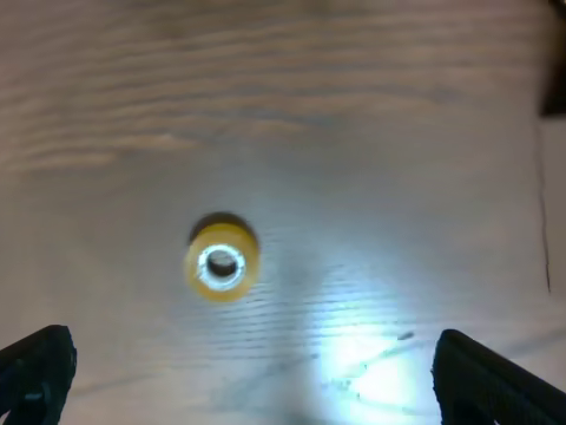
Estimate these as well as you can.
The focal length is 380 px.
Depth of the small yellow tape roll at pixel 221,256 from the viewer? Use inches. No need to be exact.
11
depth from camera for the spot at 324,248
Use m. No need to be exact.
0.29
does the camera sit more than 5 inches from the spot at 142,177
Yes.
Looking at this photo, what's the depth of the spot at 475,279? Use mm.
303
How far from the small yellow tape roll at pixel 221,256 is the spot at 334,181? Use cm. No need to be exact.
10
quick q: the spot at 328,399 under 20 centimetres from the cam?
No.
